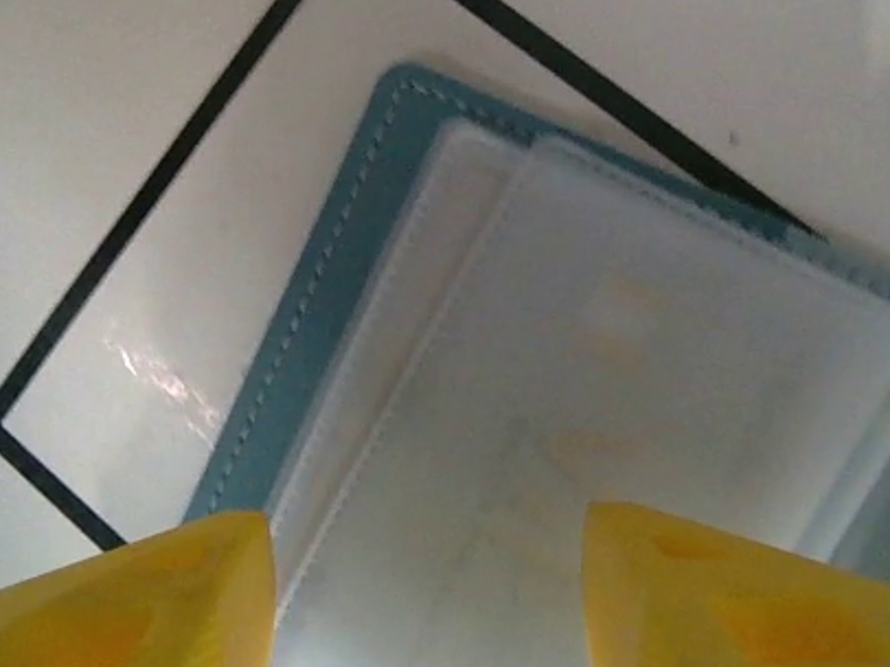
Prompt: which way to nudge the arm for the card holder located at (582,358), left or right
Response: Right

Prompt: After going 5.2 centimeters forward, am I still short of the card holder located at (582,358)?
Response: No

